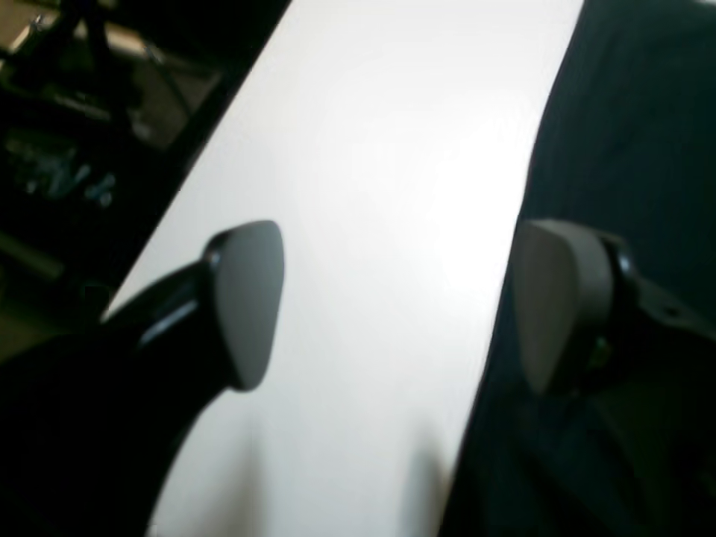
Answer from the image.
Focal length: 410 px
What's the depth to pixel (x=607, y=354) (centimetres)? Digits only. 7.0
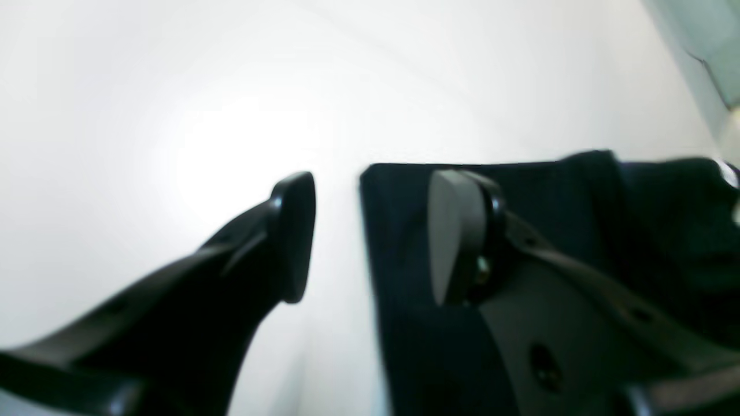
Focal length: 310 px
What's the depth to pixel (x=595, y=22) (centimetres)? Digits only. 45.4
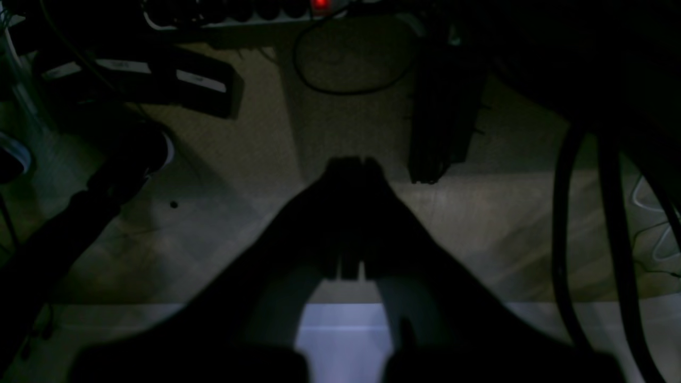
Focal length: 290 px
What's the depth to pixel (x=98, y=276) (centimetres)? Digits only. 102.2
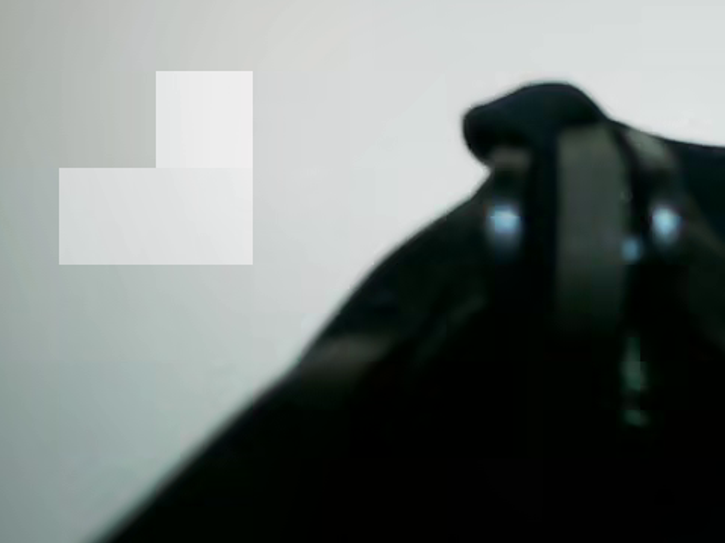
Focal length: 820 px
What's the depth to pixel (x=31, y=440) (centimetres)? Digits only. 23.5
